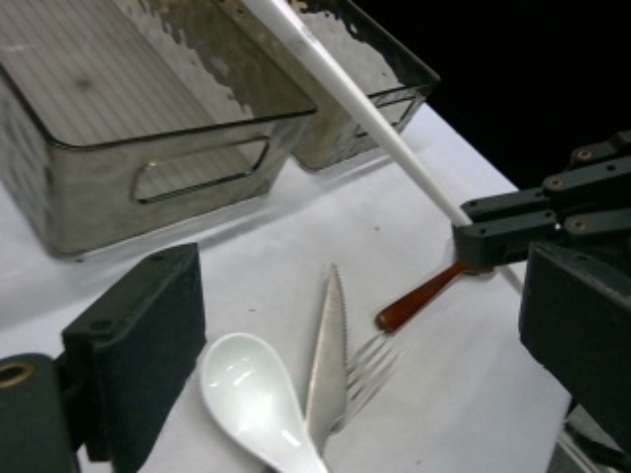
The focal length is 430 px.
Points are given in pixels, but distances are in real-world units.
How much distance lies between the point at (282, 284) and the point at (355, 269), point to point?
0.062 metres

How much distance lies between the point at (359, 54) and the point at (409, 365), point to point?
0.323 metres

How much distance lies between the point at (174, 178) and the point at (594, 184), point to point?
0.235 metres

